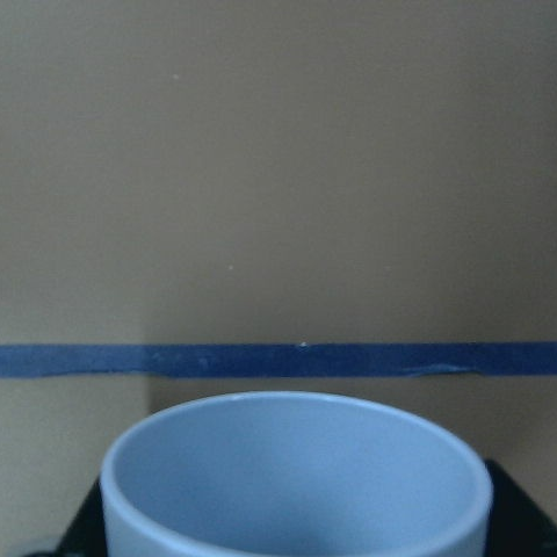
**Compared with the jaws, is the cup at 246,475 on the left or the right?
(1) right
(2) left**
2

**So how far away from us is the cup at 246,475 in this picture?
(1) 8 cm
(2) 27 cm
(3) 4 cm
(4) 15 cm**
4

